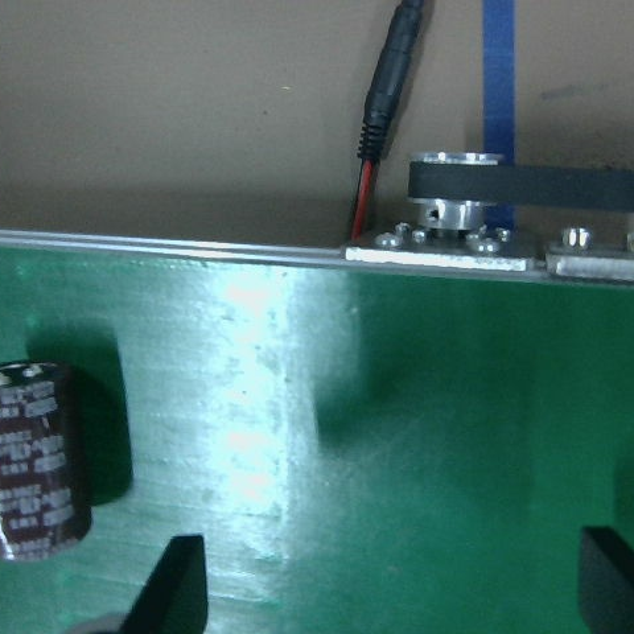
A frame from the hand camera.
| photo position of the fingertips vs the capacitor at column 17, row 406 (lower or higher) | lower |
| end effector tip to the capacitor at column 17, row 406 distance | 4 in |
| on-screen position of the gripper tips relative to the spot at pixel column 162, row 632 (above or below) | above |
